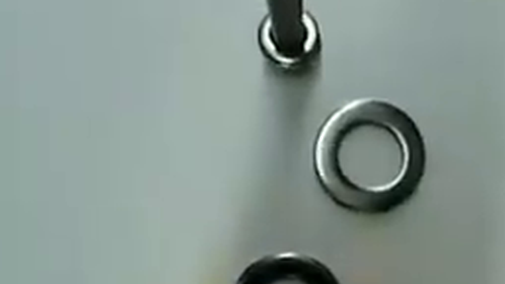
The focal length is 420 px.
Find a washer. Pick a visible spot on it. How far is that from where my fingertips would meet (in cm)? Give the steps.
Where the fingertips would meet: pixel (273, 280), depth ≈ 12.4 cm
Washer: pixel (379, 113), depth ≈ 13.8 cm
Ahead = object depth - fingertip depth = 13.8 - 12.4 = 1.4 cm
Right of the fingertips ≈ 3.6 cm
Down from the fingertips ≈ -5.3 cm
Total distance = √(ahead² + right² + down²) = √(1.4² + 3.6² + (-5.3)²) = 6.6 cm
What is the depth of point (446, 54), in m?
0.142
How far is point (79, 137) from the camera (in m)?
0.143
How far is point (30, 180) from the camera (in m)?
0.141
